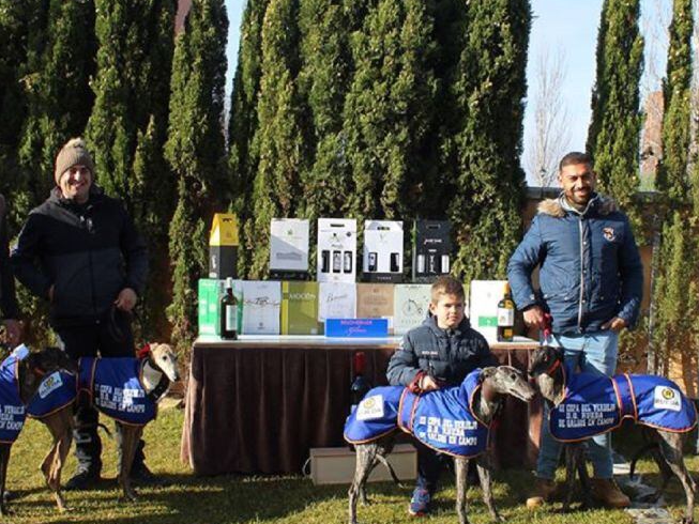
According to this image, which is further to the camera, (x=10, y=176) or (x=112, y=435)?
(x=10, y=176)

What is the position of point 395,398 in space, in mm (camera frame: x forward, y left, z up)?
(4316, -234, -691)

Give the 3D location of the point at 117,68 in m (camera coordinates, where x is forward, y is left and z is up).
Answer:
(7.00, 1.86, 1.55)

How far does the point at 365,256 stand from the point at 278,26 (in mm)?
2141

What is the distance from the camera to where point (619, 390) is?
14.2ft

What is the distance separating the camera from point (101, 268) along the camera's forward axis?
4739mm

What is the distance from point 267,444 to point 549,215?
2190mm

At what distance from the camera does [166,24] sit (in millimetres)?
7097

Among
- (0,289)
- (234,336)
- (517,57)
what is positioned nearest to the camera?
(0,289)

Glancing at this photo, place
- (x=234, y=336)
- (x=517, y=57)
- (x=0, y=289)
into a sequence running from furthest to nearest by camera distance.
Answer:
(x=517, y=57)
(x=234, y=336)
(x=0, y=289)

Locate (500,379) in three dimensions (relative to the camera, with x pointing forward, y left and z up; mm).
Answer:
(4046, -720, -559)

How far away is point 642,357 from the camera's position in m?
7.06

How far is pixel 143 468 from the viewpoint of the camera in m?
5.08

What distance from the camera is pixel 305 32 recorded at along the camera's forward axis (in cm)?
695

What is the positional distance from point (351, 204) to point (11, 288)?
2.89 m

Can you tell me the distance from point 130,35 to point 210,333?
286cm

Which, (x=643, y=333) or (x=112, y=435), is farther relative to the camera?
(x=643, y=333)

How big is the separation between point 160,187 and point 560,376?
4041 millimetres

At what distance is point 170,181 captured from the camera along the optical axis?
281 inches

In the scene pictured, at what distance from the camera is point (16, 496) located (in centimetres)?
469

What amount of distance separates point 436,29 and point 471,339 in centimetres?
330

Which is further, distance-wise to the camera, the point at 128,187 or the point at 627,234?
the point at 128,187

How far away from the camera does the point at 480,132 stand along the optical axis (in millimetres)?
6737
